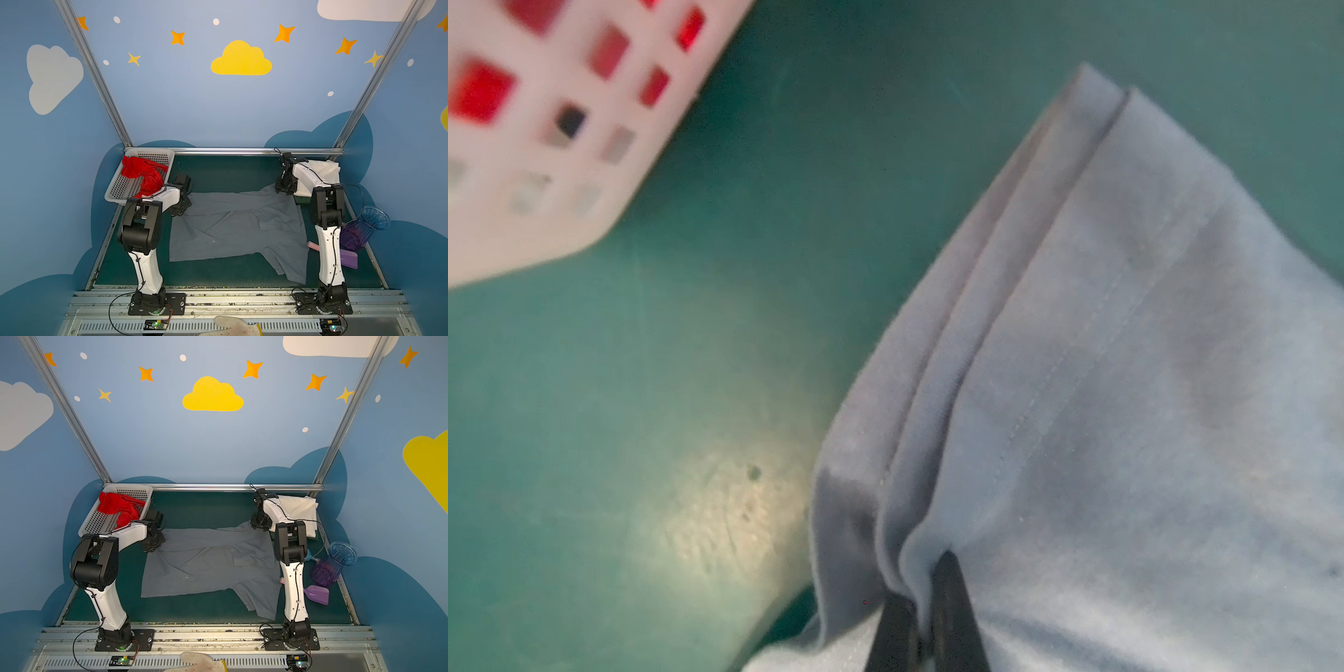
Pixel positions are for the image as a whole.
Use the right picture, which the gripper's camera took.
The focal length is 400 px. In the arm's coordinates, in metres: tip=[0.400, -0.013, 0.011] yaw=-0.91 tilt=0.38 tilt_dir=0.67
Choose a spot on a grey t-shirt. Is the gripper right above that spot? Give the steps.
Grey t-shirt: at (1160, 388)
Where the gripper would land: (916, 555)
Error right in the picture ≈ 0.054 m
Error up in the picture ≈ 0.037 m
Picture right, in the arm's axes = (cos(yaw), sin(yaw)) = (cos(-0.91), sin(-0.91)) = (0.614, -0.790)
Picture up, in the arm's axes = (-sin(yaw), cos(yaw)) = (0.790, 0.614)
Move = error right · picture right + error up · picture up = 0.054 · (0.614, -0.790) + 0.037 · (0.790, 0.614) = (0.062, -0.020) m
New position = tip + move = (0.400, -0.013) + (0.062, -0.020) = (0.462, -0.033) m
Length of the move = √(0.062² + (-0.020)²) = 0.065 m
Lined up (within 0.02 m)? 0.065 ≥ 0.02, so no
